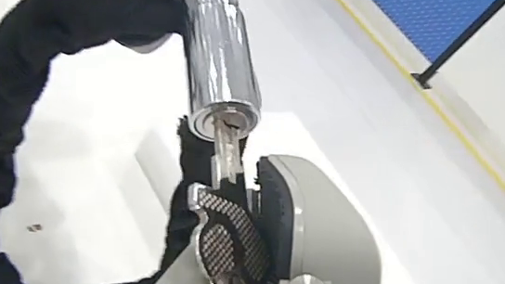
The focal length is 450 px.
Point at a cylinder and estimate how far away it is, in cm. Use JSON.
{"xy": [224, 87], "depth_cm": 12.4}
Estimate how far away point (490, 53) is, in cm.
298.8
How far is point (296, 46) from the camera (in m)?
2.302
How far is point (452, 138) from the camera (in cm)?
275.7
